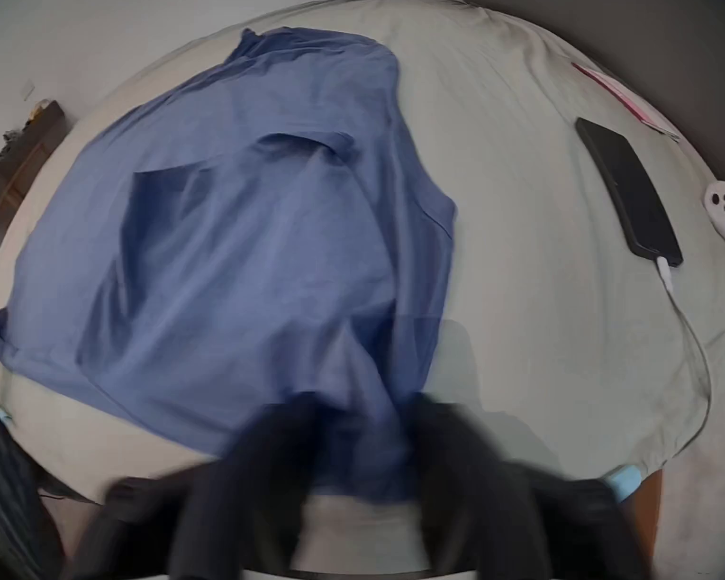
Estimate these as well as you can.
How far is the spot at (x=533, y=273) from me, looking through this camera? In centimeters, please.
Answer: Around 12.4 centimeters
How far is the spot at (x=188, y=77) from me, looking through this camera? In centimeters, please.
Answer: Around 31.3 centimeters
How far is the spot at (x=383, y=128) from me, looking through this camera? In centimeters, please.
Answer: Around 17.8 centimeters
How far is the spot at (x=323, y=85) from me, looking through this camera? In centimeters, please.
Answer: Around 22.1 centimeters
How far is the spot at (x=385, y=133) from me, looking through this camera? In centimeters, please.
Answer: Around 17.5 centimeters
How far is the spot at (x=444, y=358) from me, looking through this camera? In centimeters, please.
Answer: Around 11.3 centimeters
Looking at this photo, what's the depth of the spot at (x=440, y=207)? In centimeters, please.
Answer: Around 14.3 centimeters
